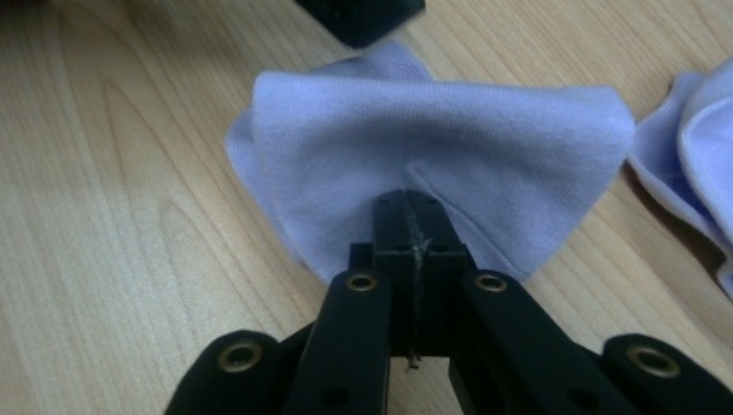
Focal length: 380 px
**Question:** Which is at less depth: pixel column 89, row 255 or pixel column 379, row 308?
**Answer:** pixel column 379, row 308

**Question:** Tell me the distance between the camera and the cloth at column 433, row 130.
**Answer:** around 7.6 centimetres

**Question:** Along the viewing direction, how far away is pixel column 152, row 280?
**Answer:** around 10.4 centimetres

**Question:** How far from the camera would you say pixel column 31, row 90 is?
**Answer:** around 12.1 centimetres

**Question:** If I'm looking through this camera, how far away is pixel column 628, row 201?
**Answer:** around 12.5 centimetres

